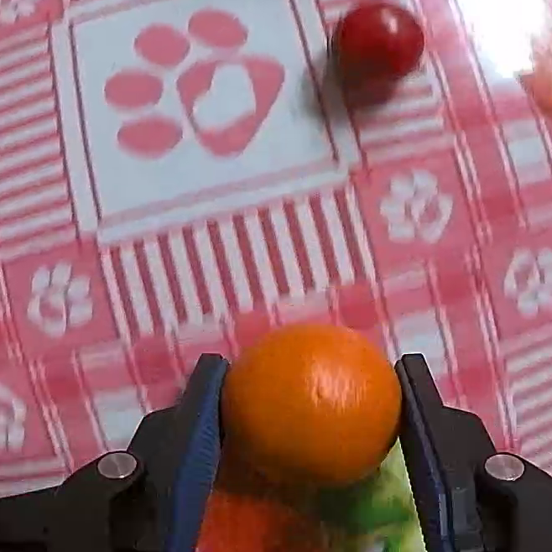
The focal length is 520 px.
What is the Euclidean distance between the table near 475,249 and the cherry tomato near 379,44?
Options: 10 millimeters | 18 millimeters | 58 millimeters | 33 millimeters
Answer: 58 millimeters
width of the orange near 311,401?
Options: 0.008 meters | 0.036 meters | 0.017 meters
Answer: 0.036 meters
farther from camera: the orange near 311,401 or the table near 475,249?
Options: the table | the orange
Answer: the table
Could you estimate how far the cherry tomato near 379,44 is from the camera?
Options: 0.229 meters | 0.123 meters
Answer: 0.123 meters
